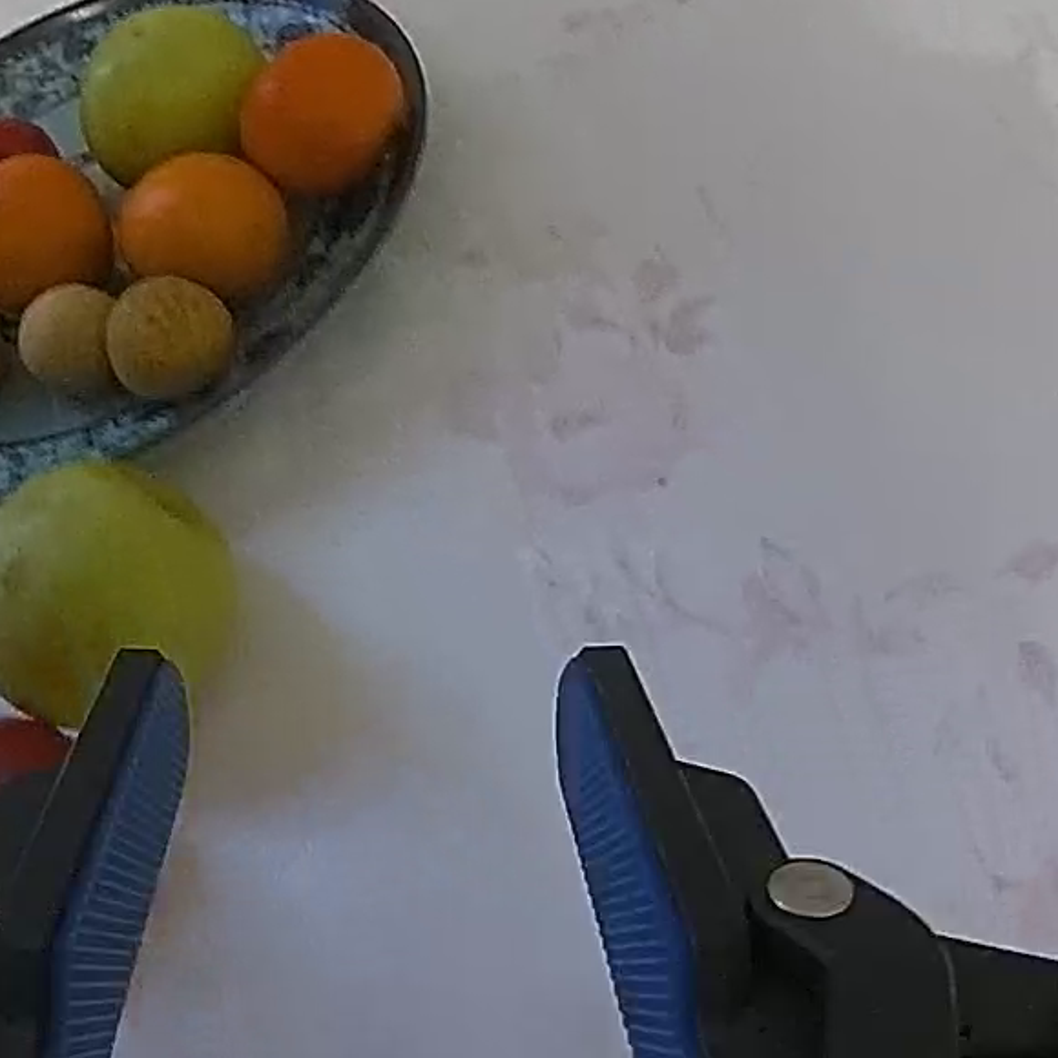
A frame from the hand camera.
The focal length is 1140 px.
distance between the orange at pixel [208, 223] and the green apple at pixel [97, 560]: 0.08 m
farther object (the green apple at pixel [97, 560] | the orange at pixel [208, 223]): the orange
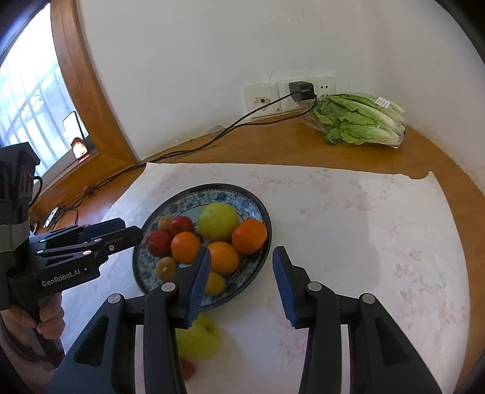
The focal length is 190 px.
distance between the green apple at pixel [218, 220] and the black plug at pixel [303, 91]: 0.35 m
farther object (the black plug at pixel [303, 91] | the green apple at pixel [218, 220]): the black plug
